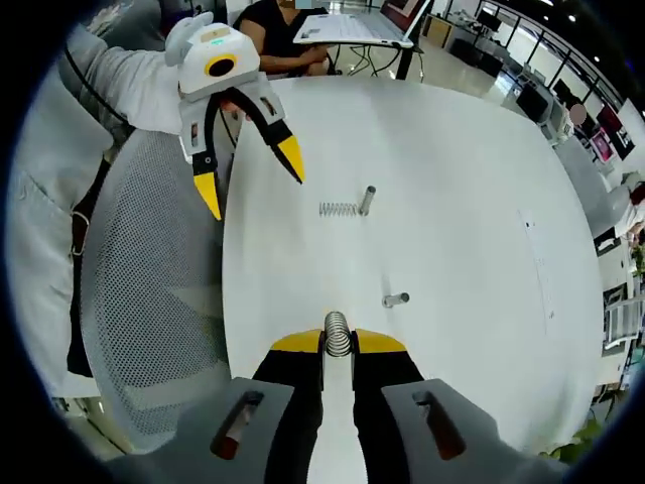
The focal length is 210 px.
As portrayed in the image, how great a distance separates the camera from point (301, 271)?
26.9 cm

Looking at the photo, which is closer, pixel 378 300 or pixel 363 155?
pixel 378 300

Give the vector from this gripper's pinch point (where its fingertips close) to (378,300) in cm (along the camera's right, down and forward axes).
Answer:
(5.8, 1.7, 13.3)

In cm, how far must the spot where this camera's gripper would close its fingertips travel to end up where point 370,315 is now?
13.9

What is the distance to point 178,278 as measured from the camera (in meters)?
0.23

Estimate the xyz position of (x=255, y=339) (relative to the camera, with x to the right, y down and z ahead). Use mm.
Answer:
(-93, 125, 234)

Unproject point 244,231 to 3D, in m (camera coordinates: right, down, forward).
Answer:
(-0.121, -0.011, 0.285)

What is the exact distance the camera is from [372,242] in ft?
0.94

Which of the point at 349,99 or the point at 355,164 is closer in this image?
the point at 355,164

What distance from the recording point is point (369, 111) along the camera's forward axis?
0.40 meters

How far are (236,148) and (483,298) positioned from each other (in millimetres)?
495

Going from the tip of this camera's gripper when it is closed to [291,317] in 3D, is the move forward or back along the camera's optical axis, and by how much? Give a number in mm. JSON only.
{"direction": "forward", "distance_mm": 122}

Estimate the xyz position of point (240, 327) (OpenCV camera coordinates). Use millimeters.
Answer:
(-113, 112, 238)

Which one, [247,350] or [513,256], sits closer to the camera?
[247,350]

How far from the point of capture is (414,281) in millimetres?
269

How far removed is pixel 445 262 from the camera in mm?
280

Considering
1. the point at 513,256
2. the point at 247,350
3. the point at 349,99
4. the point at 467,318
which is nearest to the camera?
the point at 247,350

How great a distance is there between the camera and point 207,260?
10.79 inches

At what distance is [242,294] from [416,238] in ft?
0.83

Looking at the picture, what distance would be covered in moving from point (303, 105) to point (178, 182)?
1.001ft

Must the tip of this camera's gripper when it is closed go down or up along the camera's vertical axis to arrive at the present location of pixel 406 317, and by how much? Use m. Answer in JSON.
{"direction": "down", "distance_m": 0.039}

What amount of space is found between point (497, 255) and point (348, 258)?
0.27m

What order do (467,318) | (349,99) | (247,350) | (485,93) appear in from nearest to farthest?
(247,350) < (467,318) < (349,99) < (485,93)

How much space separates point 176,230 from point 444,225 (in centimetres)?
39.3

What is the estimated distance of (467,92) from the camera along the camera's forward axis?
1.99 metres

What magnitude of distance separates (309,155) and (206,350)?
0.34 m

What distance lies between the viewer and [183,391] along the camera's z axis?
15.5cm
